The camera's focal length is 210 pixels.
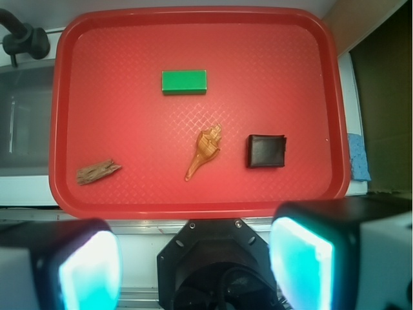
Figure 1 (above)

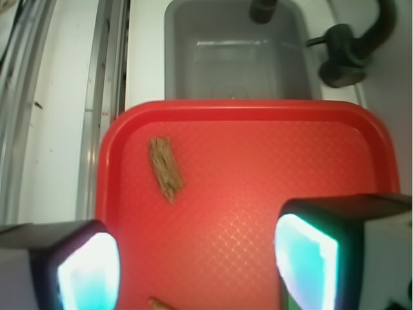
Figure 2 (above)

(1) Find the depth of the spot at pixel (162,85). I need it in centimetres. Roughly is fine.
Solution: Roughly 24 cm.
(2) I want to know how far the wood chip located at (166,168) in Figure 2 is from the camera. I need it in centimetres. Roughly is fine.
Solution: Roughly 20 cm.
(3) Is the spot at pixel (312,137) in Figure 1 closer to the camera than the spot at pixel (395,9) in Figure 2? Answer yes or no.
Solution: No.
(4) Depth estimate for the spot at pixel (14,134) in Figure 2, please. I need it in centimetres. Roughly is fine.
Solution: Roughly 22 cm.
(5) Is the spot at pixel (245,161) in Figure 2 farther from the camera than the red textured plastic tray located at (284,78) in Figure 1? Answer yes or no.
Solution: No.
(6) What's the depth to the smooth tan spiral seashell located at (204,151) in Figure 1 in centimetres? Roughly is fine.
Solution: Roughly 27 cm.
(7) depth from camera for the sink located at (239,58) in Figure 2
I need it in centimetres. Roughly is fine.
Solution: Roughly 28 cm.
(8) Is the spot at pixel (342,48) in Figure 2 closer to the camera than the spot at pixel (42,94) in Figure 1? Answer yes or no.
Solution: Yes.
